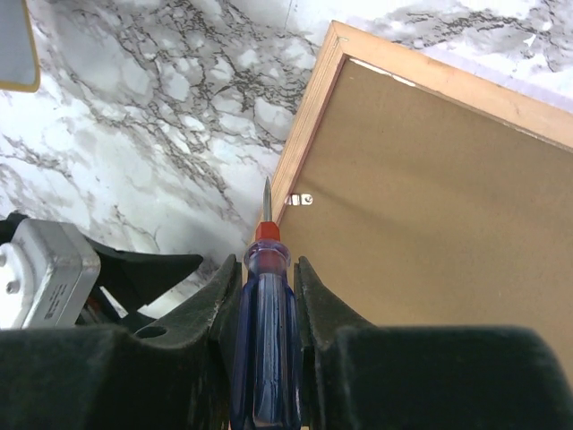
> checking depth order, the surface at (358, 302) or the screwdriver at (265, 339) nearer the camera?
the screwdriver at (265, 339)
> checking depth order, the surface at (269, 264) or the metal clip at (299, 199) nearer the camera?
the surface at (269, 264)
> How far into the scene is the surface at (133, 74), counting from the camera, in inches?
11.8 in
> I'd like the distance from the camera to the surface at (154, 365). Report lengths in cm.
4.4 cm
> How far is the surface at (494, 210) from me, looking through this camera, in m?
0.220 m
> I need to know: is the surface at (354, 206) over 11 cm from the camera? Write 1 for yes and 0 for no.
1
